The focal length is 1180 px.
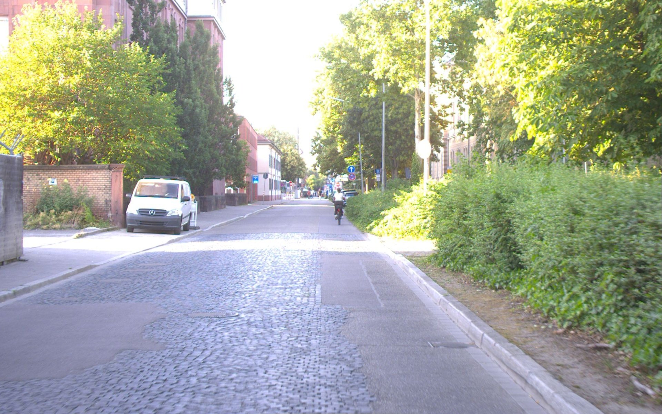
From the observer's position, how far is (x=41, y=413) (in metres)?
8.56

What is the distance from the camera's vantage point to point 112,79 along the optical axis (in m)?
42.9

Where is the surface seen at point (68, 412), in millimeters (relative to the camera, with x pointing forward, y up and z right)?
(8629, -1521, -1905)

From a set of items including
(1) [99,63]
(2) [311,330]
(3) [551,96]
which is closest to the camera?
(2) [311,330]

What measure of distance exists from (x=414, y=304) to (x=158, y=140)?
2759cm

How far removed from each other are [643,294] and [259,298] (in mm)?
8379

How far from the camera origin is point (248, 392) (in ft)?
31.6

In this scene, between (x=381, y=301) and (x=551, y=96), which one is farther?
(x=551, y=96)

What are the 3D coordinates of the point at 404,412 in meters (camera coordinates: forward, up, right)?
(8.78, -1.55, 0.56)

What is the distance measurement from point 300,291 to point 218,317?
15.2ft

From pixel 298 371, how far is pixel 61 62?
34.4 meters

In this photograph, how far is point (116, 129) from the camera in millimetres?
43303

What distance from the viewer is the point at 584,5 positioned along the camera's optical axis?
85.8 ft

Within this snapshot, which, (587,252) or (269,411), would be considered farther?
(587,252)

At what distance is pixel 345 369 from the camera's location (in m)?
10.9

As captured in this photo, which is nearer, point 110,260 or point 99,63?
point 110,260

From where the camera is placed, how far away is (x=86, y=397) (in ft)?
30.3

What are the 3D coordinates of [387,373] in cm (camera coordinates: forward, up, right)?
(1066, -153, 53)

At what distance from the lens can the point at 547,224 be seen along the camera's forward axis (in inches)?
597

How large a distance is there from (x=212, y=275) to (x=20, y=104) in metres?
22.1

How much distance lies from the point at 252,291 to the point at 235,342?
629 centimetres

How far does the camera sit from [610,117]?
2397 centimetres

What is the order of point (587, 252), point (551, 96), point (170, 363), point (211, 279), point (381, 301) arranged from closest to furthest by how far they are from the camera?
1. point (170, 363)
2. point (587, 252)
3. point (381, 301)
4. point (211, 279)
5. point (551, 96)
